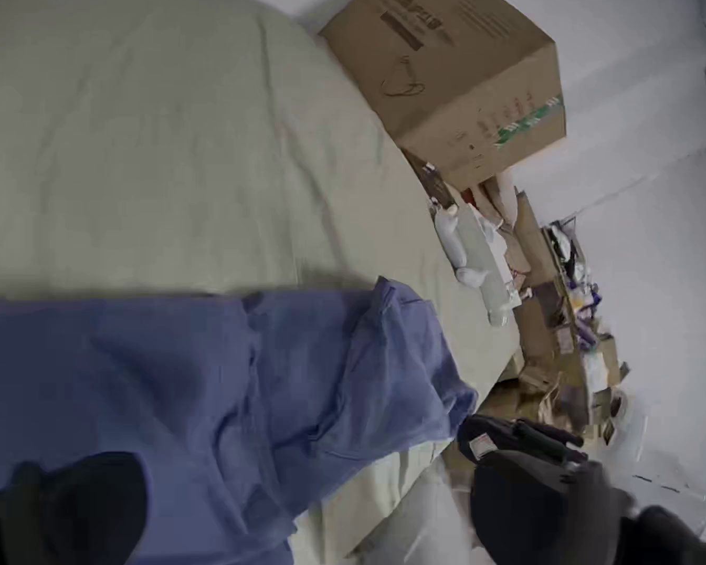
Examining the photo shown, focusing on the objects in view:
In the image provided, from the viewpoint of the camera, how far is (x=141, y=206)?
0.16 metres

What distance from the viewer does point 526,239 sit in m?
1.46

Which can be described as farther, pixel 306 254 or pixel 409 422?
pixel 306 254

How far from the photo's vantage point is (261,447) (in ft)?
0.50

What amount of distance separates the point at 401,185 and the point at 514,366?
918mm

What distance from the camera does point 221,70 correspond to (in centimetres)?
29.6

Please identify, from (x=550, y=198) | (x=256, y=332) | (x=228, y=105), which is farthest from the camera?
(x=550, y=198)

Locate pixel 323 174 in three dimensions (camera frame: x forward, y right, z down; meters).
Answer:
(0.347, -0.033, -0.131)

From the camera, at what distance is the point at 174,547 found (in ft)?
0.30

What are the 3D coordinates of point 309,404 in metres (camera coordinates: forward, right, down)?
(0.182, -0.027, 0.079)

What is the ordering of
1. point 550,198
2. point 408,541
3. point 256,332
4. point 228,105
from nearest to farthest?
1. point 256,332
2. point 408,541
3. point 228,105
4. point 550,198

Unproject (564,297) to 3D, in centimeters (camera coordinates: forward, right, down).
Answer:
(138.8, 115.6, 4.6)

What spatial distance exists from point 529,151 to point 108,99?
3.721 feet

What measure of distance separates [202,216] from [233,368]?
0.383 ft

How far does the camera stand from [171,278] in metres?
0.16

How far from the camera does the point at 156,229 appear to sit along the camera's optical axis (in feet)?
0.55

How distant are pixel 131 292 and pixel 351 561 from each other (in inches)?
10.49

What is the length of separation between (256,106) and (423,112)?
480 millimetres

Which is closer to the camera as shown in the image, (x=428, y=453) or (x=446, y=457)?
(x=428, y=453)

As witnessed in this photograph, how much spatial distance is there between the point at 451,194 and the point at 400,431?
869 mm

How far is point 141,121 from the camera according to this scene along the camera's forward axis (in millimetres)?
185

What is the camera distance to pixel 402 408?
0.22 m

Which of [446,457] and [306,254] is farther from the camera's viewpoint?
[446,457]
